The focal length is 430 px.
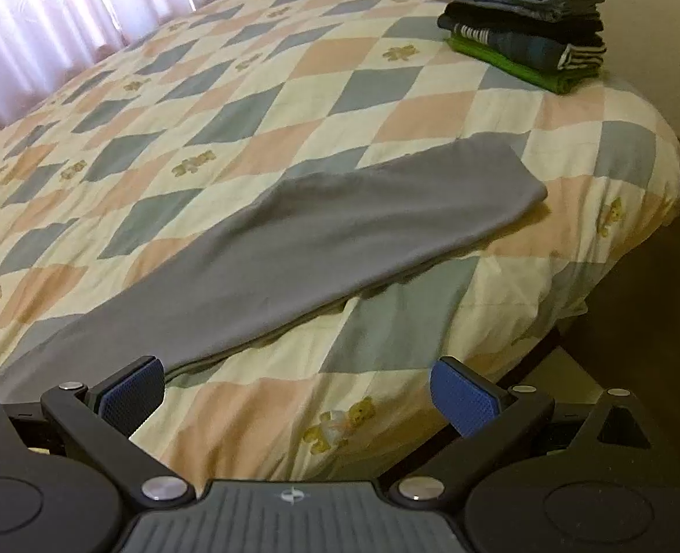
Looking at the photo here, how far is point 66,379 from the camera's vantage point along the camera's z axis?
460 mm

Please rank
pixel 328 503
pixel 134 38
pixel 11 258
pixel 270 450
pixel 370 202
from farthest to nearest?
pixel 134 38 > pixel 11 258 > pixel 370 202 > pixel 270 450 > pixel 328 503

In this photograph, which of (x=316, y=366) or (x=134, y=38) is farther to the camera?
(x=134, y=38)

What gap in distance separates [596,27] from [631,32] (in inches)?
35.97

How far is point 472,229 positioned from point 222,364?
32.7 cm

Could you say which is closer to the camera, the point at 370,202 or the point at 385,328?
the point at 385,328

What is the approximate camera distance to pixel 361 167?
2.006 ft

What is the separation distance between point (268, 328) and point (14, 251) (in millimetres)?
594

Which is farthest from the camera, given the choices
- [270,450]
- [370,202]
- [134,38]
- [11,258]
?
[134,38]

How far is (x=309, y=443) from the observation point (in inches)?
16.30

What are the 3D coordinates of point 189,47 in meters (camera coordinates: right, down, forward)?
(-0.426, -0.671, 1.078)

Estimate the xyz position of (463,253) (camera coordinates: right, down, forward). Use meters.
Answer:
(0.146, -0.026, 0.493)

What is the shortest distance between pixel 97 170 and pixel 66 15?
1.295 m

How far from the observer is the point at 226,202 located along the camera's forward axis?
626 mm

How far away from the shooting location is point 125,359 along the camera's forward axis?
18.49 inches

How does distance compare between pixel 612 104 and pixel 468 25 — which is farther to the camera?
pixel 468 25

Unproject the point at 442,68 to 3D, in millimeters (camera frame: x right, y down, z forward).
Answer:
(208, -402, 758)

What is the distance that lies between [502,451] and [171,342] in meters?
0.469

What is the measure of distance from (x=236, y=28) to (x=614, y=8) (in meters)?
1.395

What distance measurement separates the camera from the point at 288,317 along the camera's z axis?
0.474 metres

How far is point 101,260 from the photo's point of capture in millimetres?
618

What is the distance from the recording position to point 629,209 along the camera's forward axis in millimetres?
544

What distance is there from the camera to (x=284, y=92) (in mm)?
772
